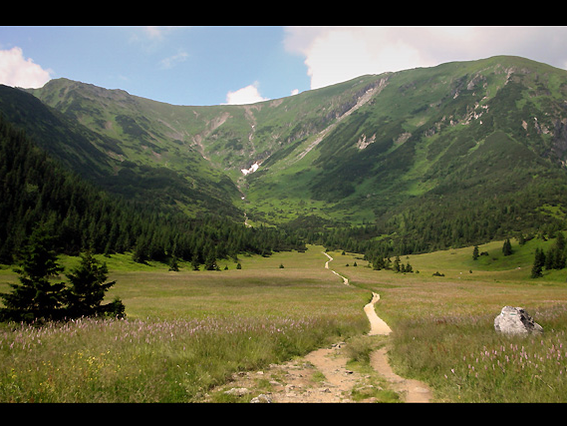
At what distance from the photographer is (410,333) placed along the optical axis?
1542 cm

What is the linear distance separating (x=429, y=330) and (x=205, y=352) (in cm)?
1083

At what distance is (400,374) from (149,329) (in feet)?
32.9

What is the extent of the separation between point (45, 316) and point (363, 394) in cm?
1663

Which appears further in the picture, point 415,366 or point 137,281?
point 137,281

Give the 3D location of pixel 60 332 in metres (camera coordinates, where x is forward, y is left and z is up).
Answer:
(11.82, 8.48, -4.58)

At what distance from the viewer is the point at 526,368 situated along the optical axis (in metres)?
8.43

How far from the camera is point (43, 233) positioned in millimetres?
17317

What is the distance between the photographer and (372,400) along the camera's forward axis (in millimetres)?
8204

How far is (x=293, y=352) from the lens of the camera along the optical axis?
1422 centimetres

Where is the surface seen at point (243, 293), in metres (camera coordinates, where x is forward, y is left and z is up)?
(51.96, 6.64, -13.66)

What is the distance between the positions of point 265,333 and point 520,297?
133ft

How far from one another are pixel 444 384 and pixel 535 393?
7.94ft

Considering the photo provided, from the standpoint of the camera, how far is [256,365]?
11.5 metres

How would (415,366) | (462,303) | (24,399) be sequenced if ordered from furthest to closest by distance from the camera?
(462,303) → (415,366) → (24,399)

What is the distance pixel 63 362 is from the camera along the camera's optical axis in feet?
27.3

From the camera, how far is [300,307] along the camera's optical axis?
3387 cm

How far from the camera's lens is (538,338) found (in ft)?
35.5

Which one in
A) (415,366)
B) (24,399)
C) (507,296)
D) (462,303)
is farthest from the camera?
(507,296)

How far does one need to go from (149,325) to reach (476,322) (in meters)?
16.3

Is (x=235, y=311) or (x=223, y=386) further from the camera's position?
(x=235, y=311)

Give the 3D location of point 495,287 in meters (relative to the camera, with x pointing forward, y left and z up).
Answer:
(63.56, -43.72, -15.53)

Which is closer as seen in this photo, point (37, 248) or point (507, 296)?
point (37, 248)
